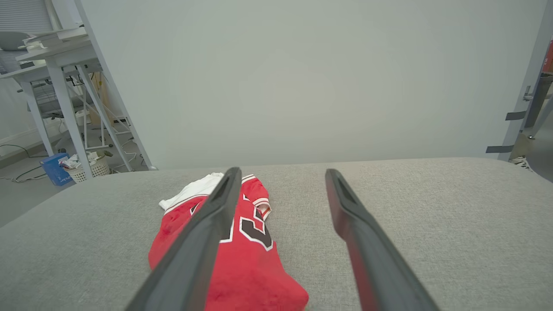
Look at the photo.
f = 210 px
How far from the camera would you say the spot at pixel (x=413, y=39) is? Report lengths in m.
0.474 m from the camera.
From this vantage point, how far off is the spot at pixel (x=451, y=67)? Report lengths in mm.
It's roughly 482 mm from the lens.
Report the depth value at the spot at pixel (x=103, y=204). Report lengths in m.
Its depth is about 0.419 m.
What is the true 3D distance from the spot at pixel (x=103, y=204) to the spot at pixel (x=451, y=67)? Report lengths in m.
Somewhere around 0.819 m.
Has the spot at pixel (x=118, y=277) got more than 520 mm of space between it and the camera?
no
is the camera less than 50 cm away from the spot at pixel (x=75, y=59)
no
